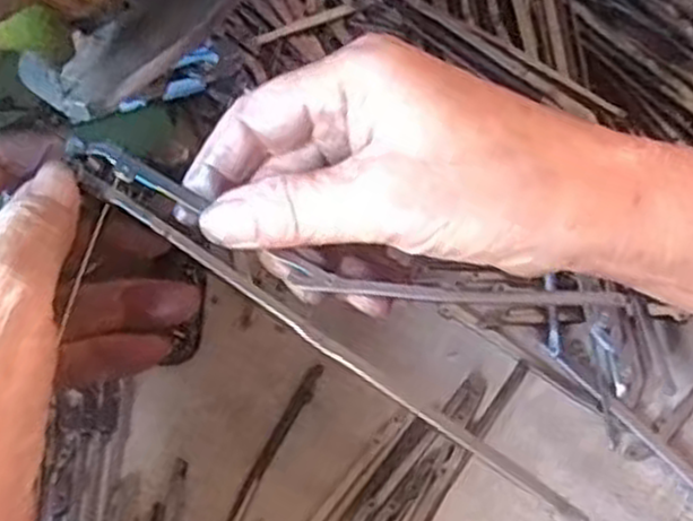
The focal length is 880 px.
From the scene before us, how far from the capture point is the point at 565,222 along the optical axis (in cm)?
23.3

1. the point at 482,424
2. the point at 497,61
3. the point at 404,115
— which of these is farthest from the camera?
the point at 497,61

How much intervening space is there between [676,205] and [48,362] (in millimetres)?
165

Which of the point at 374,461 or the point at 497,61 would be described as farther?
the point at 497,61

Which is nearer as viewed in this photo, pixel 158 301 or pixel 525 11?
pixel 158 301

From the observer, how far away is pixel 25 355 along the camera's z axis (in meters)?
0.197

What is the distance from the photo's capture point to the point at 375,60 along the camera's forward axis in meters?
0.241

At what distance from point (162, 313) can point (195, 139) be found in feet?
0.397

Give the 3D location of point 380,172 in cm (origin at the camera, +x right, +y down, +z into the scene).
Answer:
(0.9, -2.3, 23.3)

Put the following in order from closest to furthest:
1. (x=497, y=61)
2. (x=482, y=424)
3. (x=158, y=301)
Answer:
(x=158, y=301) → (x=482, y=424) → (x=497, y=61)

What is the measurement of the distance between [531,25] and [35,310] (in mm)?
235

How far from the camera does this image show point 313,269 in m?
0.258

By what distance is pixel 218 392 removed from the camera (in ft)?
0.962

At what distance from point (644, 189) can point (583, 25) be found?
0.472ft

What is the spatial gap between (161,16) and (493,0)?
16.4 centimetres

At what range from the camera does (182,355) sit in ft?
0.983

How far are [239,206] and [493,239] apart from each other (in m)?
0.073

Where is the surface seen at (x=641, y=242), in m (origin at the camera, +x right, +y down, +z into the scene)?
(0.079, -0.005, 0.239)

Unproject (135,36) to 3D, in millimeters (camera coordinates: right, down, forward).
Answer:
(-61, -65, 255)

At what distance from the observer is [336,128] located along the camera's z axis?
24.8 centimetres

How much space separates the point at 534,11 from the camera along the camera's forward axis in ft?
1.177

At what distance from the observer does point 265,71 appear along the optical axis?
368mm

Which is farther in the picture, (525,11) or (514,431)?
(525,11)
